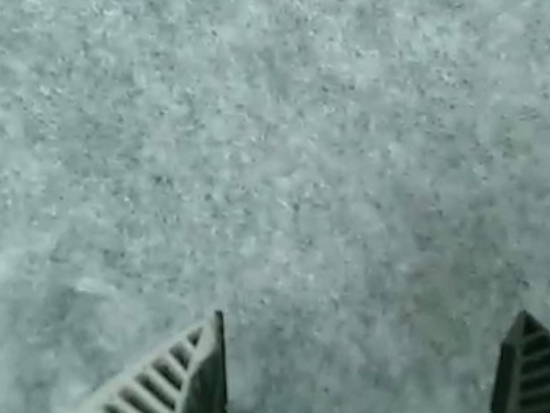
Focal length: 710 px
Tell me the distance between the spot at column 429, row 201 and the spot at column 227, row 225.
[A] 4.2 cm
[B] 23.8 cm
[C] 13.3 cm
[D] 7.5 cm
A
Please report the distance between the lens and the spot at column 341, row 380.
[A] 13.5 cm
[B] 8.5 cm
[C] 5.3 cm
A
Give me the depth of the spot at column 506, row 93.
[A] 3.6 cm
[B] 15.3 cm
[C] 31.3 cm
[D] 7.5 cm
B
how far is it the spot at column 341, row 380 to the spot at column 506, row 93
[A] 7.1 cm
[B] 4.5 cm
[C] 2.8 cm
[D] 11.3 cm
A
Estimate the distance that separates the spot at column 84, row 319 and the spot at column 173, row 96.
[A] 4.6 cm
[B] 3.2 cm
A
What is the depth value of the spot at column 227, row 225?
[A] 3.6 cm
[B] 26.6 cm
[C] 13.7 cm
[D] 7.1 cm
C
